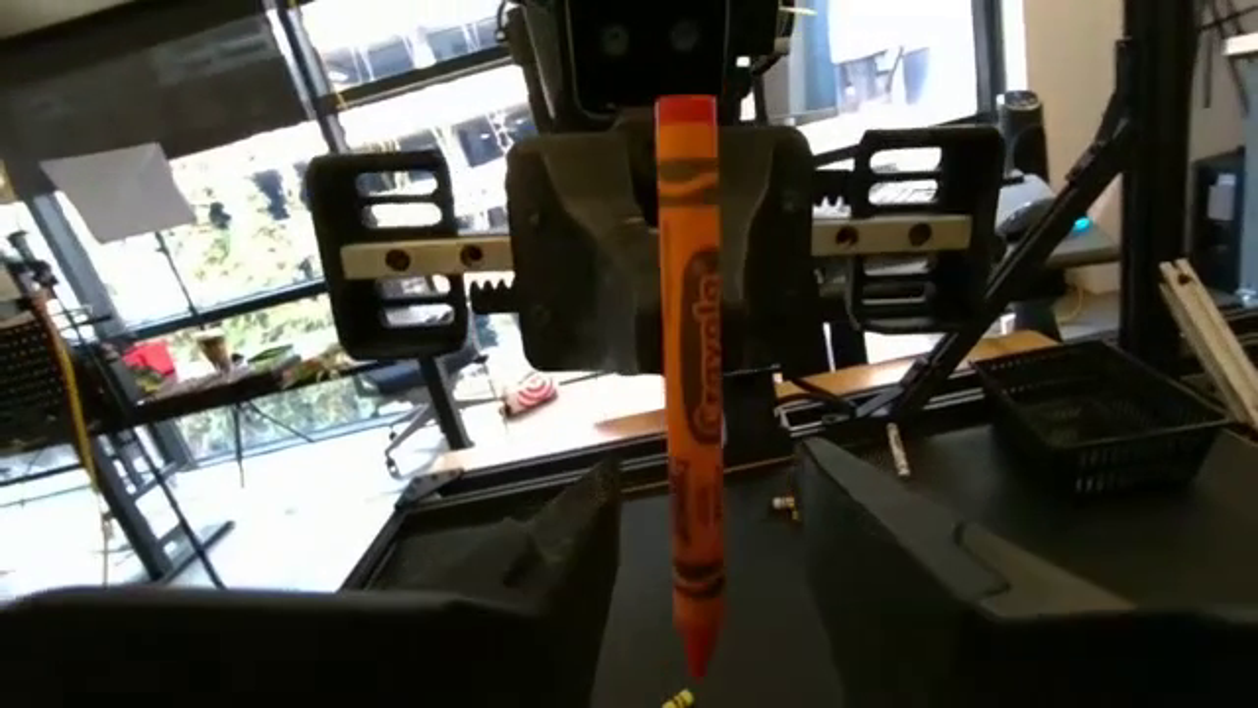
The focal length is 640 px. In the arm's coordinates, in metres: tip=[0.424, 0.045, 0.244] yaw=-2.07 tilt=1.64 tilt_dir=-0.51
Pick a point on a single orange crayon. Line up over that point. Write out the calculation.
Single orange crayon: at (686, 394)
Going straight down, the gripper lands at: (693, 471)
Offset right in the picture ≈ 0.002 m
Offset up in the picture ≈ -0.009 m, ignoring height (the point only appears above the landing spot because of the viewpoint)
Picture right, in the arm's axes = (cos(yaw), sin(yaw)) = (cos(-2.07), sin(-2.07)) = (-0.479, -0.878)
Picture up, in the arm's axes = (-sin(yaw), cos(yaw)) = (0.878, -0.479)
Move = offset right · picture right + offset up · picture up = 0.002 · (-0.479, -0.878) + (-0.009) · (0.878, -0.479) = (-0.009, 0.003) m
Target = tip + move = (0.424, 0.045) + (-0.009, 0.003) = (0.415, 0.048) m
Length of the move = √((-0.009)² + 0.003²) = 0.009 m
Lined up before the move (within 0.02 m)? 0.009 < 0.02, so yes
